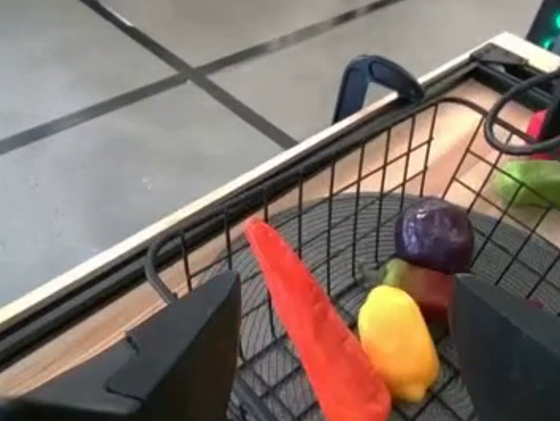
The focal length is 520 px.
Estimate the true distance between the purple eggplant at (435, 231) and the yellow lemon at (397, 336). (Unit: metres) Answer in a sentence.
The straight-line distance between the purple eggplant at (435, 231) and the yellow lemon at (397, 336) is 0.100 metres.
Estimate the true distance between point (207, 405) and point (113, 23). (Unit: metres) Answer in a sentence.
The straight-line distance between point (207, 405) and point (113, 23) is 2.761 metres.
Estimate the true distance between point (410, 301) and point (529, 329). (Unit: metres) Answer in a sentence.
The straight-line distance between point (410, 301) and point (529, 329) is 0.274 metres.
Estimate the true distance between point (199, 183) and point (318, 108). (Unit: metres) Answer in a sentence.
The straight-line distance between point (199, 183) and point (318, 108) is 0.679 metres.
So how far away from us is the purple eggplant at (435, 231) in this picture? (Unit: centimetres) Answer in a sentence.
The purple eggplant at (435, 231) has a depth from the camera of 38.7 centimetres.
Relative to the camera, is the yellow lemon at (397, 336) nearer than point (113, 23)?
yes
